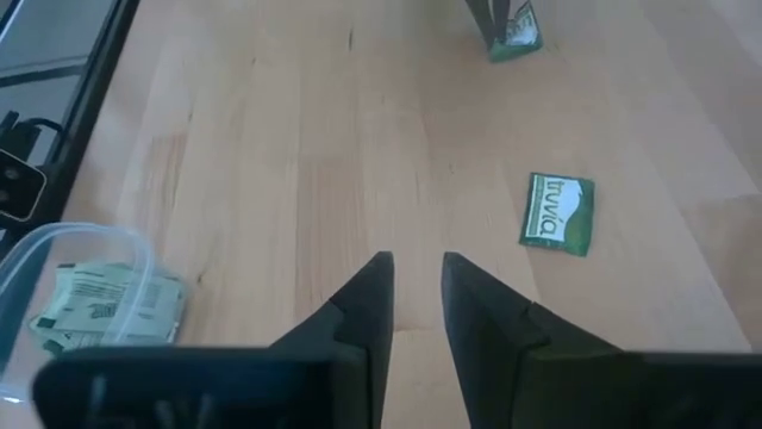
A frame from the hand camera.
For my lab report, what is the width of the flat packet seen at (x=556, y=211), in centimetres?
3.8 centimetres wide.
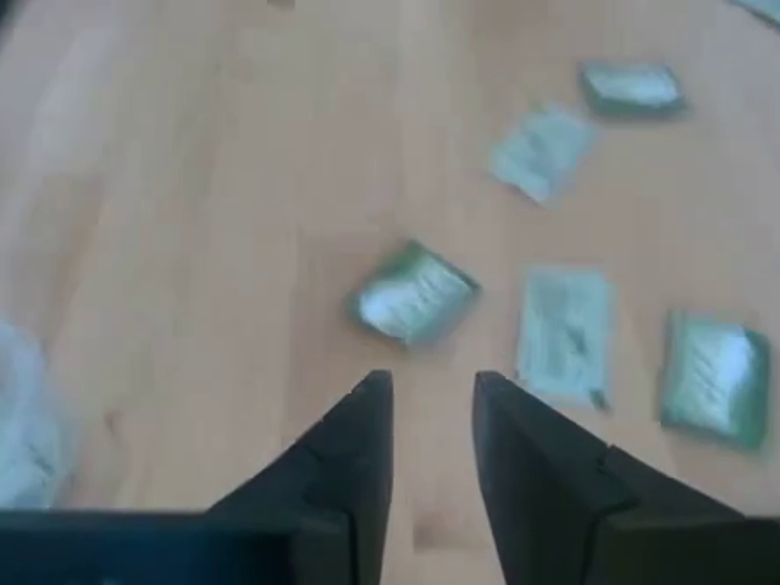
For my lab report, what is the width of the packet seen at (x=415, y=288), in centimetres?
4.0 centimetres wide.
